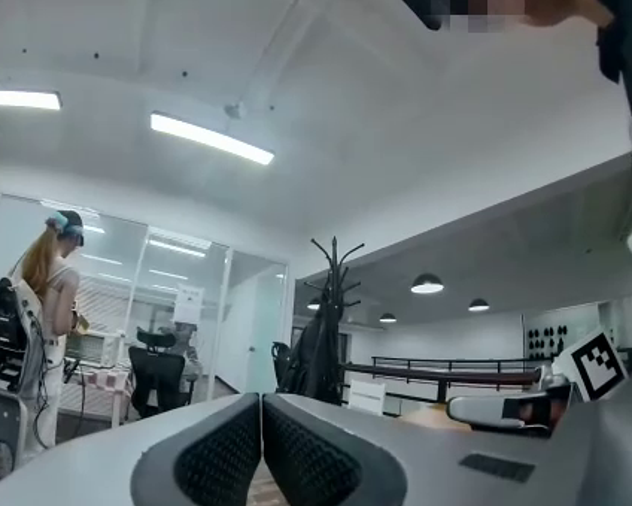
1. In this picture, how far from the camera is the bag located at (316, 336)? Answer in metres.
Approximately 1.02 m.
2. I need the actual distance from the spot at pixel (391, 108) to the spot at pixel (373, 142), not the on-screen one. Answer in metres.
Approximately 0.49 m.
3. I'd like to know which is nearer the camera: the spot at pixel (163, 354) or the spot at pixel (76, 255).
The spot at pixel (163, 354).
4. Find the depth of the spot at pixel (373, 142). Answer in metres.
Approximately 2.91 m.
5. Need depth of the spot at pixel (286, 294) from the camera. Answer in metres.
Approximately 3.24 m.
6. Which lies at the greater depth: the spot at pixel (114, 321) or the spot at pixel (140, 114)?
The spot at pixel (140, 114).
7. What distance separates the spot at pixel (391, 108) from the camera? Answer in metres.
Approximately 2.53 m.
8. Find the real distance, not the image one, between the spot at pixel (114, 321) and the bag located at (316, 336). Answer in metres.
Approximately 2.26 m.
